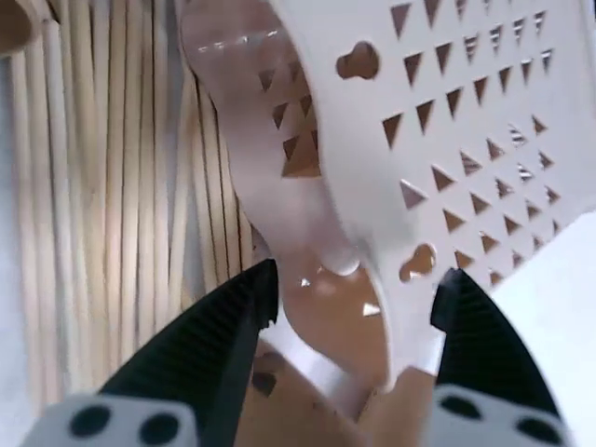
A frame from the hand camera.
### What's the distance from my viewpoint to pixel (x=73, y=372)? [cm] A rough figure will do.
17 centimetres.

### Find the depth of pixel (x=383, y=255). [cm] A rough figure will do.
14 centimetres.

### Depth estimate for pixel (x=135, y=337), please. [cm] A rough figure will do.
18 centimetres.

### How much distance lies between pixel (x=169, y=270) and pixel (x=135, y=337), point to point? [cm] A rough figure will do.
3 centimetres.

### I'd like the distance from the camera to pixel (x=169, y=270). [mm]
189 millimetres.

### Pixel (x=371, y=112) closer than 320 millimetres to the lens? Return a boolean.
True

